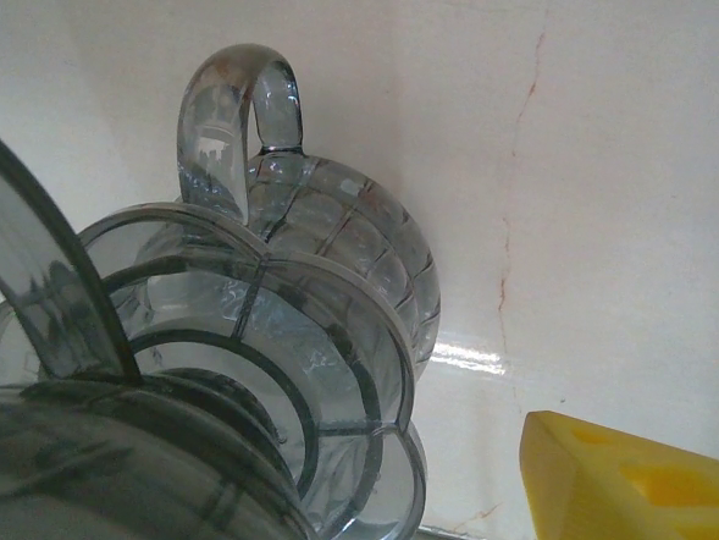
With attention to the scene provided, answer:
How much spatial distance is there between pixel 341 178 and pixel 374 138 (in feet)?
0.10

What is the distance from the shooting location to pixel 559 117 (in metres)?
0.17

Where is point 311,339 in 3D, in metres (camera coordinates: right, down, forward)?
(-0.009, 0.014, 0.097)

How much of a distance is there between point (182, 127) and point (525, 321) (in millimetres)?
146

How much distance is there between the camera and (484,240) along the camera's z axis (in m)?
0.18

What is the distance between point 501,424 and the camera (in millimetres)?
205

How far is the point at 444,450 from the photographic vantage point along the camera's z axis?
212 millimetres

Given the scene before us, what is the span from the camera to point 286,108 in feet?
0.49

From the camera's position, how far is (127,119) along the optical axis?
185 mm

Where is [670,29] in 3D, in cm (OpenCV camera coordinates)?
(10.6, -8.2, 15.9)

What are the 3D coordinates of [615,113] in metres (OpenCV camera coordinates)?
(0.092, -0.056, 0.167)

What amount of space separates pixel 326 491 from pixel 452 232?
110mm

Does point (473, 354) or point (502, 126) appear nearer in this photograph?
point (502, 126)

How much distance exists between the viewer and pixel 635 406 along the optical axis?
0.646 feet

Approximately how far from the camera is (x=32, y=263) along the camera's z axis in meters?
0.06

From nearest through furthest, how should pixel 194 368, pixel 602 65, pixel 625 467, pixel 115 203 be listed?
pixel 625 467
pixel 194 368
pixel 602 65
pixel 115 203

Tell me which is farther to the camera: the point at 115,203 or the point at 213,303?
the point at 115,203

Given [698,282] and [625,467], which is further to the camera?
[698,282]

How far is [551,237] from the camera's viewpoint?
18.1 centimetres

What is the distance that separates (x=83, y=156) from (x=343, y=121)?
10.5cm

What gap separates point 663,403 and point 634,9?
6.00 inches

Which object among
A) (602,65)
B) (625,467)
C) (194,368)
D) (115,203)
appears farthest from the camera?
(115,203)

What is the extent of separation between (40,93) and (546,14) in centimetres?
19.0
